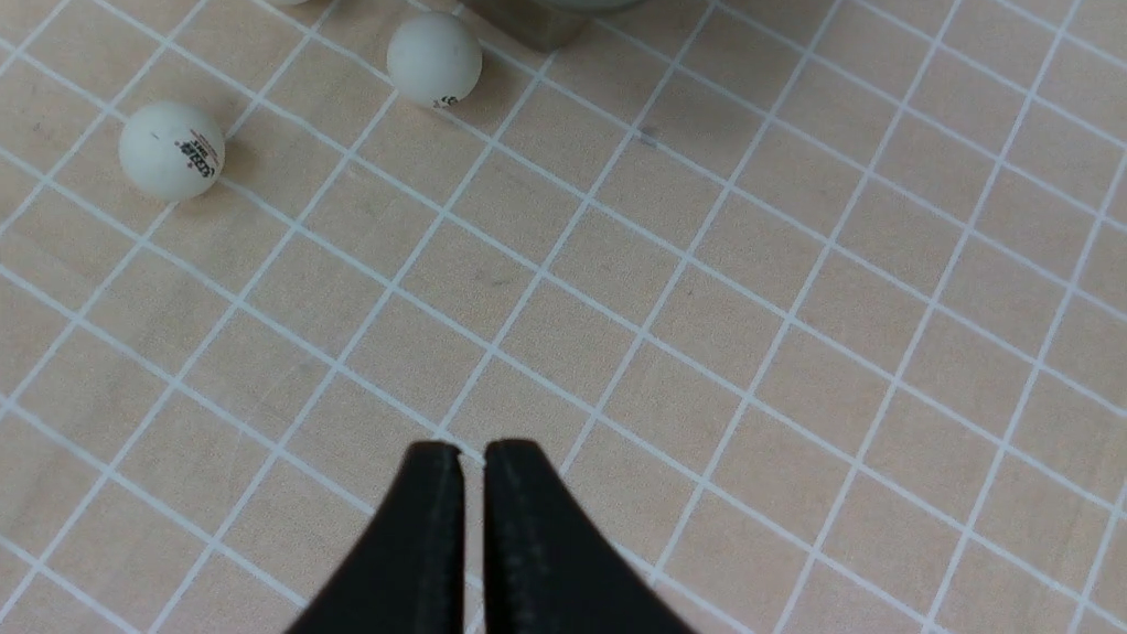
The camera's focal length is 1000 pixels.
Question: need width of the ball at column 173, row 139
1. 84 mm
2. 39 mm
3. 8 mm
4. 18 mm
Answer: 2. 39 mm

